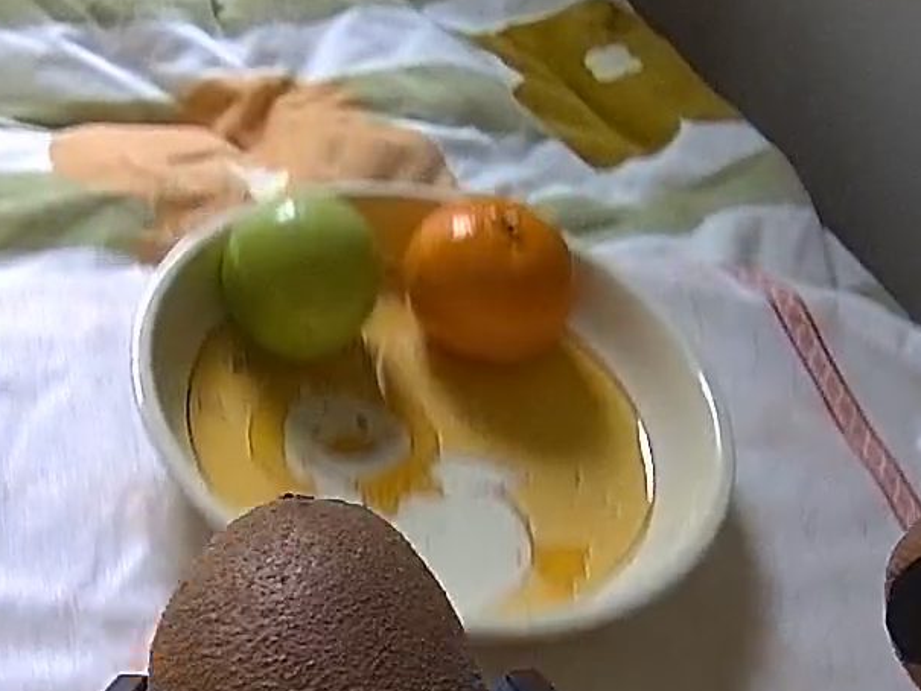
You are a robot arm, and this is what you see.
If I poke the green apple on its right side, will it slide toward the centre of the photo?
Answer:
No
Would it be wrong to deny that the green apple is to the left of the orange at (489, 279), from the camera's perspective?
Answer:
Yes
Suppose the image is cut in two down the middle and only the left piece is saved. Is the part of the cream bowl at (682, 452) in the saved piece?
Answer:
No
